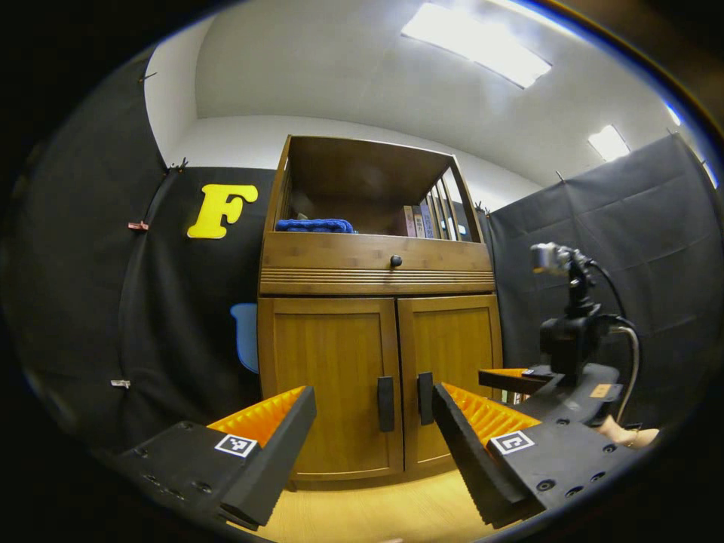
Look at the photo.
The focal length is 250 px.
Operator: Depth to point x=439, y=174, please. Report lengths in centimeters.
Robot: About 90.4 centimeters.
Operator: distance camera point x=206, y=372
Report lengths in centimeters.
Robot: About 68.6 centimeters.
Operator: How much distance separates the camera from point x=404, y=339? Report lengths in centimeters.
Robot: About 48.7 centimeters.
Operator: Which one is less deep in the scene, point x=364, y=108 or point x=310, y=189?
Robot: Point x=310, y=189.
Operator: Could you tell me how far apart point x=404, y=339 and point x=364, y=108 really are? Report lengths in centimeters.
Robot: About 255.5 centimeters.
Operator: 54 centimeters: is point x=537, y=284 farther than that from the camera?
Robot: Yes.
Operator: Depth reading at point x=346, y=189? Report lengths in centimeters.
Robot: About 97.7 centimeters.
